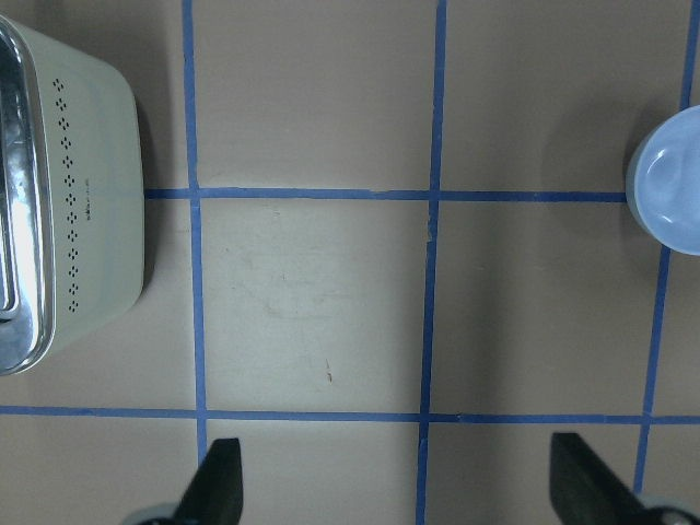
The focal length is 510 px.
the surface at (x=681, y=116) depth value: 45.2 centimetres
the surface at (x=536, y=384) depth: 54.4 centimetres
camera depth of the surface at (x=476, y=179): 50.8 centimetres
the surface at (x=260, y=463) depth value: 56.0 centimetres
